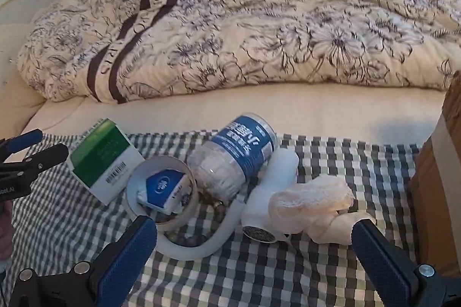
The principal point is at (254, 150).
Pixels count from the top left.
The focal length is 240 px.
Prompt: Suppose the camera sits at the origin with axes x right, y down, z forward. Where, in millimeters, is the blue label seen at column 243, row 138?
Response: (-11, -13, 233)

